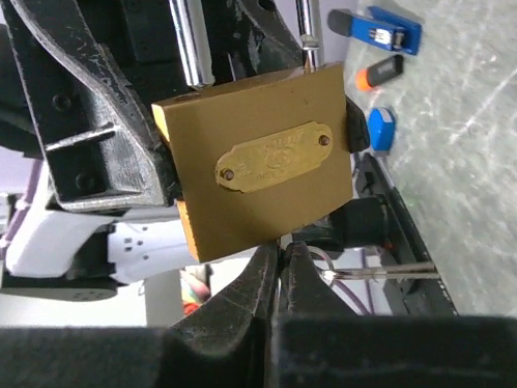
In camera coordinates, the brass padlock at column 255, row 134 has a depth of 12.1 cm.
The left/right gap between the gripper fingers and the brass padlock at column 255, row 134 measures 0.8 cm to the left.
